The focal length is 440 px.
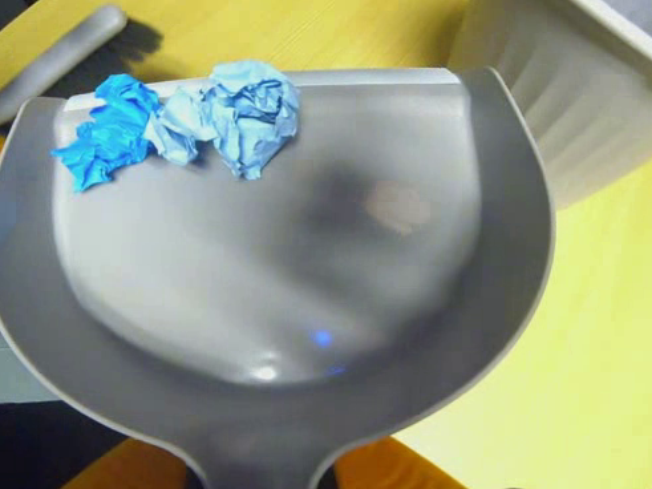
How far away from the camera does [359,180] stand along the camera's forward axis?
6.30 inches

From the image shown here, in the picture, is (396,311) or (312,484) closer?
(312,484)

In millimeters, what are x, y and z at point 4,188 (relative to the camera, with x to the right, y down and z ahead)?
(-121, -23, 126)

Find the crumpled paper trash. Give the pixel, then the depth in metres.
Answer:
(183,122), 0.154 metres

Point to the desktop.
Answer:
[635, 319]

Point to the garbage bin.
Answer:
(595, 53)

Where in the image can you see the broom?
[51, 67]

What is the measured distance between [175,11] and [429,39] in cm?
30.2

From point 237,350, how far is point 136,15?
0.495 m

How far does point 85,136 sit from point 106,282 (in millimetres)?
72

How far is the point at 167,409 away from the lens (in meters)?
0.118

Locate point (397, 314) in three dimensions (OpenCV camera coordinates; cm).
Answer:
(2.6, 2.8, 14.8)

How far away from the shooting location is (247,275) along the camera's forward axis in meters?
0.151

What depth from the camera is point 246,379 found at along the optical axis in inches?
5.47

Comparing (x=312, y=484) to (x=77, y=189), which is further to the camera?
(x=77, y=189)

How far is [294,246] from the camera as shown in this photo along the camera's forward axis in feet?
0.506

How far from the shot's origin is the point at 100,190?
15.4 cm

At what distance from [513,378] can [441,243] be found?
216mm

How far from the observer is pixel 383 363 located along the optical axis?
140mm

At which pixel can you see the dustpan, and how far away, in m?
[263, 267], 0.152 m

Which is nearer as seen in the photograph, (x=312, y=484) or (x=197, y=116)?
(x=312, y=484)

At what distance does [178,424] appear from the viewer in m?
0.112
